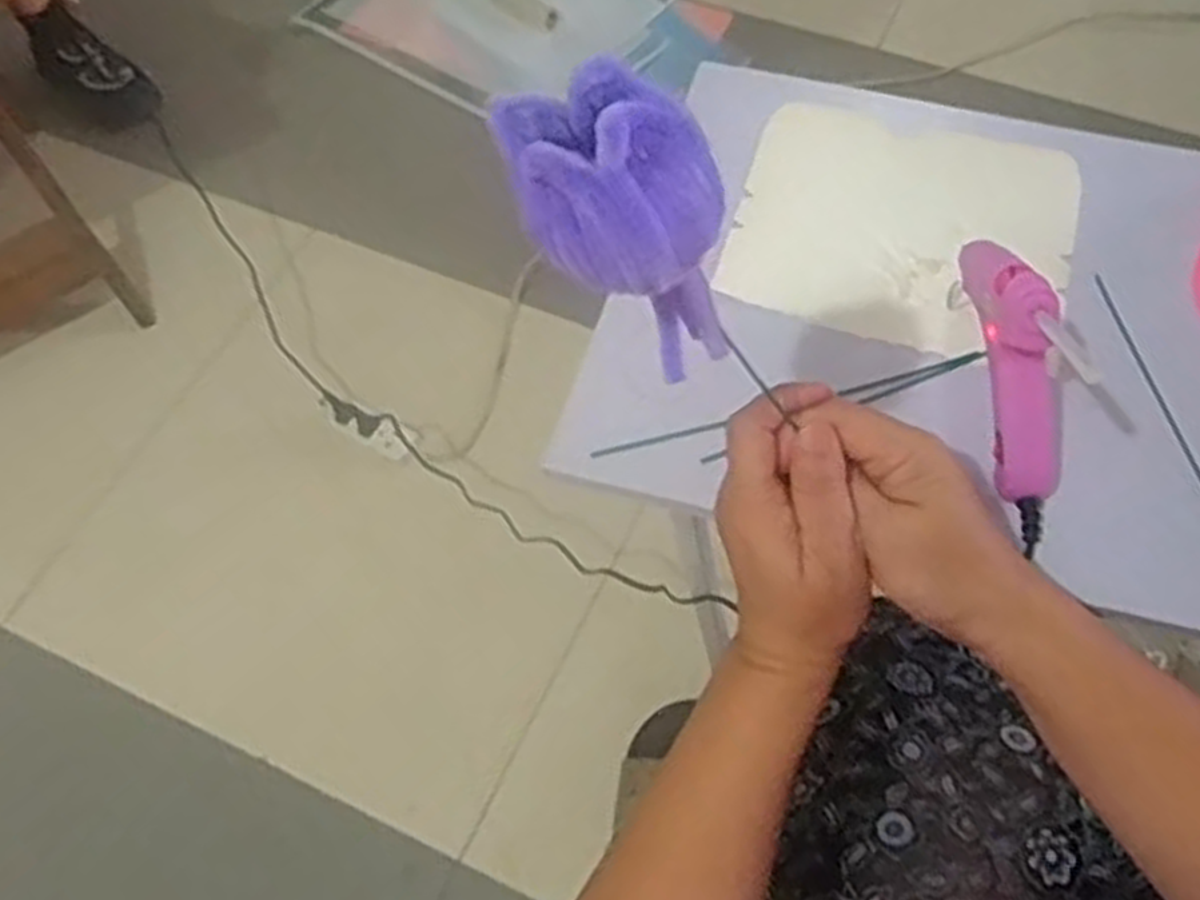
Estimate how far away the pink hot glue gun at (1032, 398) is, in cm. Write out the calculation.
Edges: (980, 239), (1034, 556)
Real size ≈ 14.3 cm
Size in pixels = √((1034 − 980)² + (556 − 239)²) = 322 px
Focal length ≈ 1060 px
Depth = focal length × real size / size in pixels = 1060 × 14.3 / 322 = 47.1 cm
